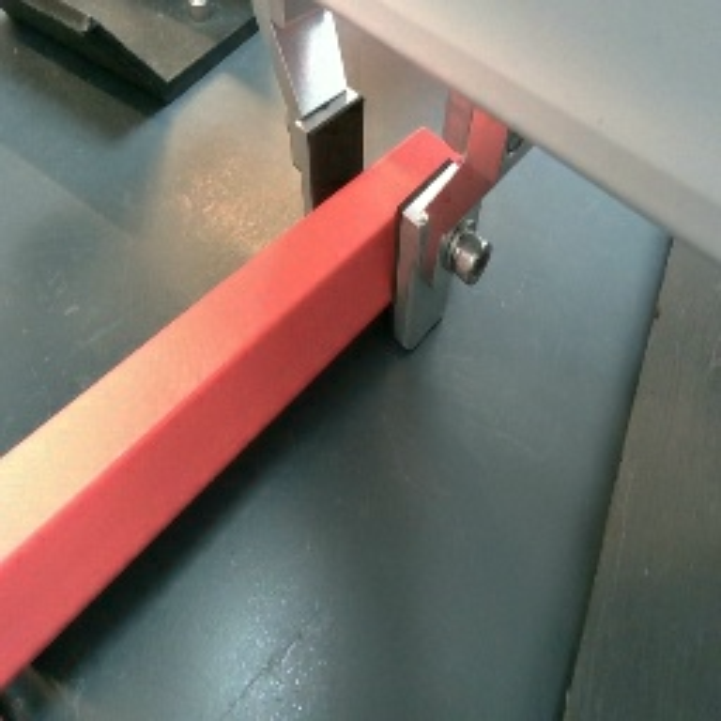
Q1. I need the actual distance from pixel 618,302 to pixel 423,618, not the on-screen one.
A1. 0.108 metres

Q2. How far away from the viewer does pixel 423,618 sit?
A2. 0.105 metres

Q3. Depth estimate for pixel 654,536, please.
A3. 0.098 metres

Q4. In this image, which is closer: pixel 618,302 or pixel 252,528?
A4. Pixel 252,528

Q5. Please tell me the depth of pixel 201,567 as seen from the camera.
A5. 0.109 metres

